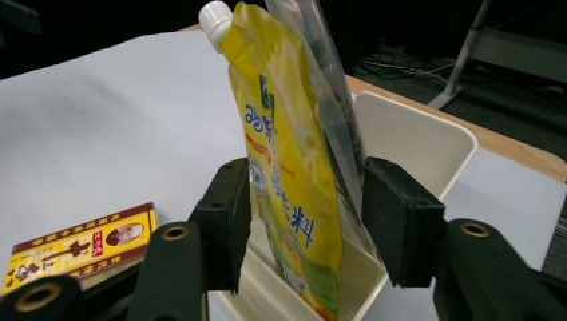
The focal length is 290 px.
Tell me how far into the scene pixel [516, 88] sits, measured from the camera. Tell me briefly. Maybe 66.4 in.
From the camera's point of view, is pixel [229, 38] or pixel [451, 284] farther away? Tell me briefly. Pixel [229, 38], by depth.
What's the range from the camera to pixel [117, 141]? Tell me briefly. Maybe 15.5 in.
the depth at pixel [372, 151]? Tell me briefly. Roughly 12.8 in.
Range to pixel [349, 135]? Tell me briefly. Maybe 5.5 in.
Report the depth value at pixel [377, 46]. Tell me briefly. It's 84.0 in away.
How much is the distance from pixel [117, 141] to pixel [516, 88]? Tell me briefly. Around 82.5 in.
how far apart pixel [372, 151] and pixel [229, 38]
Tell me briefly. roughly 8.6 in
